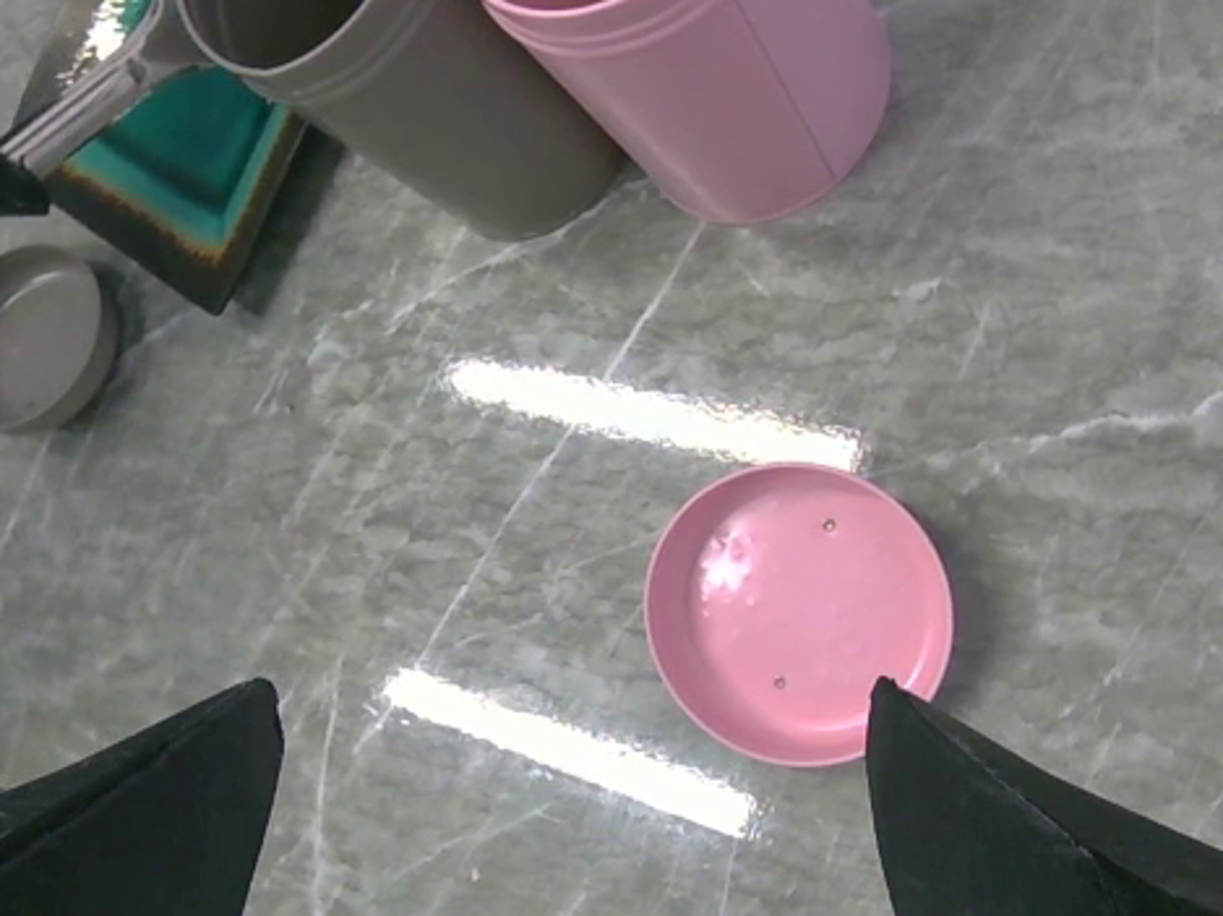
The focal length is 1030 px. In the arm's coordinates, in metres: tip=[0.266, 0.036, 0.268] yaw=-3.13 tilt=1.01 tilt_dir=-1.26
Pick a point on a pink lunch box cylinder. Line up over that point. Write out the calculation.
Pink lunch box cylinder: at (736, 74)
Spot straight below the gripper: (899, 671)
Error right in the picture: about -0.026 m
Error up in the picture: about 0.183 m
Picture right, in the arm's axes = (cos(yaw), sin(yaw)) = (cos(-3.13), sin(-3.13)) = (-1.000, -0.012)
Picture up, in the arm's axes = (-sin(yaw), cos(yaw)) = (0.012, -1.000)
Move = error right * picture right + error up * picture up = -0.026 * (-1.000, -0.012) + 0.183 * (0.012, -1.000) = (0.028, -0.183) m
Target = tip + move = (0.266, 0.036) + (0.028, -0.183) = (0.294, -0.147) m
Distance to move = sqrt(0.028^2 + (-0.183)^2) = 0.185 m
Lined up before moving (within 0.02 m)? 0.185 >= 0.02, so no
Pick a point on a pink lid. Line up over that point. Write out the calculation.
Pink lid: at (796, 585)
Spot straight below the gripper: (899, 671)
Error right in the picture: about -0.036 m
Error up in the picture: about 0.032 m
Picture right, in the arm's axes = (cos(yaw), sin(yaw)) = (cos(-3.13), sin(-3.13)) = (-1.000, -0.012)
Picture up, in the arm's axes = (-sin(yaw), cos(yaw)) = (0.012, -1.000)
Move = error right * picture right + error up * picture up = -0.036 * (-1.000, -0.012) + 0.032 * (0.012, -1.000) = (0.036, -0.032) m
Target = tip + move = (0.266, 0.036) + (0.036, -0.032) = (0.302, 0.004) m
Distance to move = sqrt(0.036^2 + (-0.032)^2) = 0.048 m
Lined up before moving (within 0.02 m)? 0.048 >= 0.02, so no
